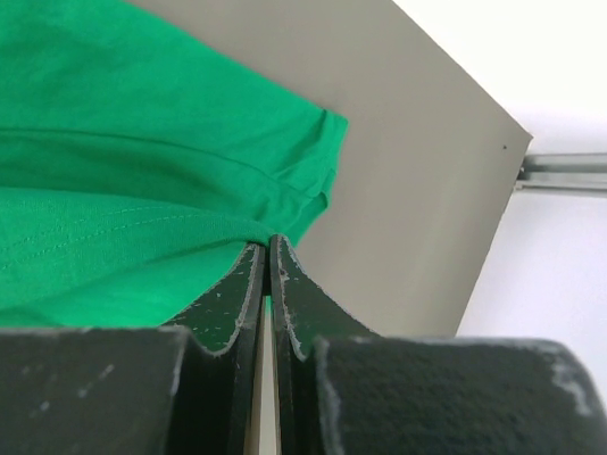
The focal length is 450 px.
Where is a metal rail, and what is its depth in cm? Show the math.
Location: (581, 173)
Endpoints: (578, 154), (578, 193)
Span in pixels = 193 - 154 = 39 px
Physical span ≈ 3.7 cm
Distance = focal length * physical span / span in pixels = 450 * 3.7 / 39 = 42.7 cm
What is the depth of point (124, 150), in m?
0.248
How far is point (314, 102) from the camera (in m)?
0.308
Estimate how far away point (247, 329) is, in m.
0.075
